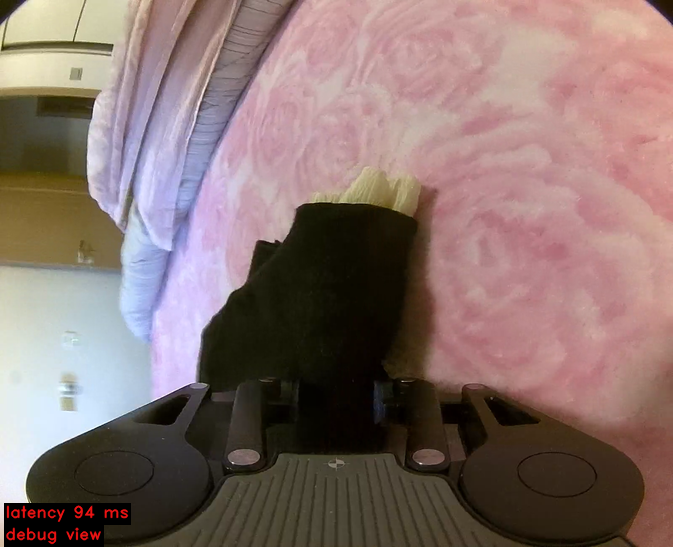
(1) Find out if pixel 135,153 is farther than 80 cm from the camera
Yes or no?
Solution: No.
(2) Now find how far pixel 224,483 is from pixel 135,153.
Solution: ~51.2 cm.
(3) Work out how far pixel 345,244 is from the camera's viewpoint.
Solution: ~11.2 cm.
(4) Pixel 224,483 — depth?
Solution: ~4.6 cm.
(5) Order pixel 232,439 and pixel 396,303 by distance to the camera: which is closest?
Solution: Pixel 232,439.
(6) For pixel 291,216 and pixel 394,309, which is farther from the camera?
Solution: Pixel 291,216.
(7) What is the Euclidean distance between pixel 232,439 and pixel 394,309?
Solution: ~8.5 cm.
